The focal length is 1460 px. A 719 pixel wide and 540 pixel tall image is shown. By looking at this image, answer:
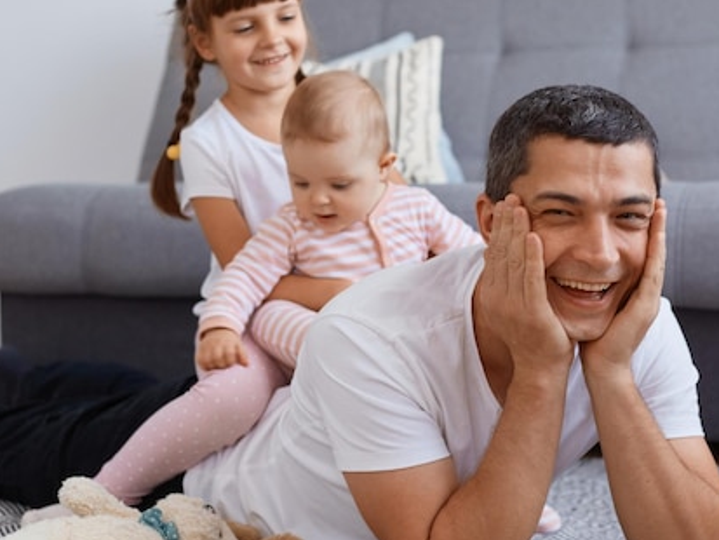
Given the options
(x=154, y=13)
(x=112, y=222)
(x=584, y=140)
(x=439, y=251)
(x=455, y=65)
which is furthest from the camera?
(x=154, y=13)

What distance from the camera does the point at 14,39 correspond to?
14.5ft

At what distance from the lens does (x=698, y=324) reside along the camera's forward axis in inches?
98.2

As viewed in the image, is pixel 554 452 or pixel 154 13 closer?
pixel 554 452

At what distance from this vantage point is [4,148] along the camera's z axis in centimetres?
446

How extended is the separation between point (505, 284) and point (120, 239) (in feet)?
5.23

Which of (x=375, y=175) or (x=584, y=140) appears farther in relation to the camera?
(x=375, y=175)

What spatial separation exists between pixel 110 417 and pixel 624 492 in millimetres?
894

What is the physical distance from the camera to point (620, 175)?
137cm

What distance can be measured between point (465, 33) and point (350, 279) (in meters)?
1.54

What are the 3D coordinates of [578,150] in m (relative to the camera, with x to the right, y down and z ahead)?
(0.21, -0.11, 1.37)

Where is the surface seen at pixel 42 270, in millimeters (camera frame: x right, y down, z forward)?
(-634, 1, 2945)

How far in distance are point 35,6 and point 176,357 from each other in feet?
6.24

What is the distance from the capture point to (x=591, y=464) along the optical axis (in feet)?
8.35

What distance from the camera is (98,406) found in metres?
2.18

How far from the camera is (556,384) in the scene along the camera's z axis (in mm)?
1428

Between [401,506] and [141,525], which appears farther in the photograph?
[141,525]

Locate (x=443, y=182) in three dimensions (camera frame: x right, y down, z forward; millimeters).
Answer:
(178, -187, 3086)

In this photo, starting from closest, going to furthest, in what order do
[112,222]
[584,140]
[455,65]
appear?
[584,140], [112,222], [455,65]

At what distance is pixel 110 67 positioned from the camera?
4.31 metres

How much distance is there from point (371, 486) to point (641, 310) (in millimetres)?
322

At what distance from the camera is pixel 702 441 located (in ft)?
5.09

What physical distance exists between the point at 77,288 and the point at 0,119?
1.67 m
